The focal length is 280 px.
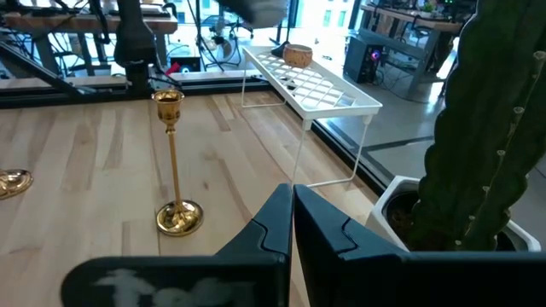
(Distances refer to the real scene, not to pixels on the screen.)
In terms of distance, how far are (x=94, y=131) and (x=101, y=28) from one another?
1160 millimetres

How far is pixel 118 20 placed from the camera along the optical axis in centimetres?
143.9

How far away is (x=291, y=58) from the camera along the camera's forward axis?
0.572m

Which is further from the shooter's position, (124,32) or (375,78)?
(375,78)

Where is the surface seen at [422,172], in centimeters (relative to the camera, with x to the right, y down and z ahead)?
(110.4, 15.6, 201.3)

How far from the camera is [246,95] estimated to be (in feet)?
2.602

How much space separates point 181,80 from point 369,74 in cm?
315.1

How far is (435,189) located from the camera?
23.1 cm

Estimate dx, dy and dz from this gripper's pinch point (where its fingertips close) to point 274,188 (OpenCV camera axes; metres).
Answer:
(-0.006, 0.044, 0.367)

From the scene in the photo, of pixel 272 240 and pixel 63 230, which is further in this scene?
pixel 63 230

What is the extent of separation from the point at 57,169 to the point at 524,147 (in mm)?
596

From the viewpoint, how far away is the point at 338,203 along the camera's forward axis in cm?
46.1

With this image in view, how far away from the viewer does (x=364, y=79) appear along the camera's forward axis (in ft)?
11.456

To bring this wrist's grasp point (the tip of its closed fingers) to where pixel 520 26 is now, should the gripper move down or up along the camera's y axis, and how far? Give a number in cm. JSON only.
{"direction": "up", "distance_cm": 9.1}

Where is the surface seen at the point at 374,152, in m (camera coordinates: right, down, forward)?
(0.810, 0.007, 2.188)

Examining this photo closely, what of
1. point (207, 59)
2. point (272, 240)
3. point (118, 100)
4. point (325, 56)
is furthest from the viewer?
point (325, 56)

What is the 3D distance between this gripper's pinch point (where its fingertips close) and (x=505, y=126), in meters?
0.160

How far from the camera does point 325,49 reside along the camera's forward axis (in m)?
4.226

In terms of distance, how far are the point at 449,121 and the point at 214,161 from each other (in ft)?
1.313

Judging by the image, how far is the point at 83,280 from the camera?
0.109 ft

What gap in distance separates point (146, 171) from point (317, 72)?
37.3 centimetres

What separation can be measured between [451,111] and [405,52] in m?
3.429

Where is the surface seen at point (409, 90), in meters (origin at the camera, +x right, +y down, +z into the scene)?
(1.591, -0.696, 3.170)

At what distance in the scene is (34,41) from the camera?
1386 millimetres

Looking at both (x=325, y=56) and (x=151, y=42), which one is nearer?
(x=151, y=42)

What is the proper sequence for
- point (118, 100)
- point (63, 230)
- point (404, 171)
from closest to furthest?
point (63, 230) → point (118, 100) → point (404, 171)

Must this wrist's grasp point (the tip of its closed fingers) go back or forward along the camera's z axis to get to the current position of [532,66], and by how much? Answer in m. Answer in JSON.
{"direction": "forward", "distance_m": 0.049}
